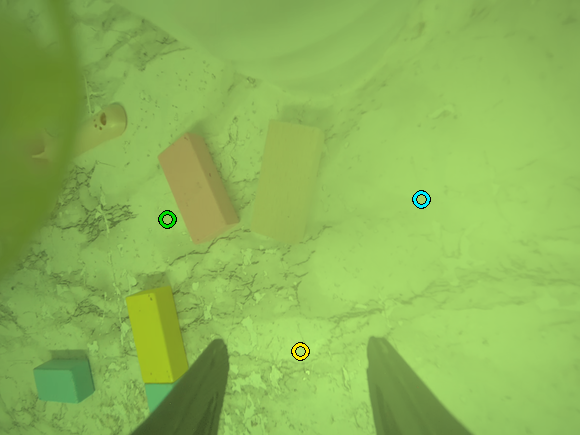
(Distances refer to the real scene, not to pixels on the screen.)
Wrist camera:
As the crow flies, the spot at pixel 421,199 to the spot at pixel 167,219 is 16.8 cm.
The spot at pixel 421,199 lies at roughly 12.5 cm from the camera.
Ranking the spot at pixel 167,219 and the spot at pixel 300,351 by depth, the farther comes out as the spot at pixel 167,219.
